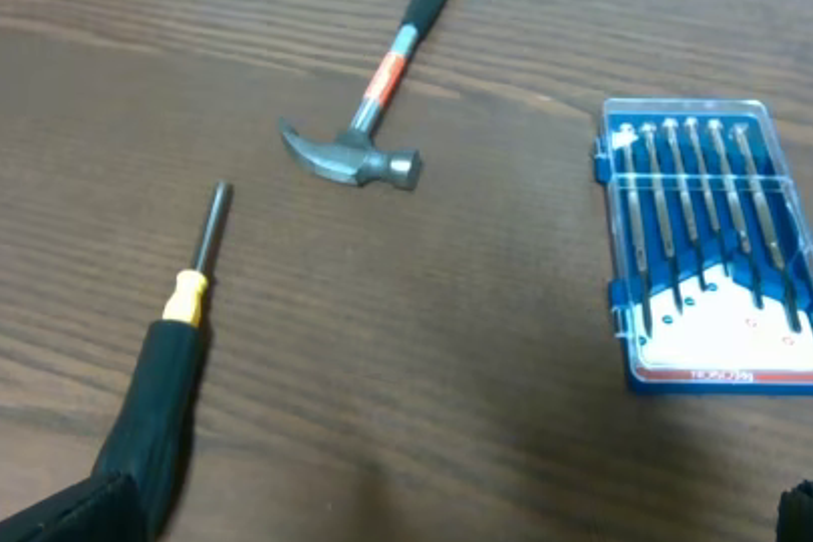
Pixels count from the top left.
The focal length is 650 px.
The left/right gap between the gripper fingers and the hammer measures five centimetres to the left.
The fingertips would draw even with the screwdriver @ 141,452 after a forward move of eight centimetres.
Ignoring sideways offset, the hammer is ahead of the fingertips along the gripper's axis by nineteen centimetres.
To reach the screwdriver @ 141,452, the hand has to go left.
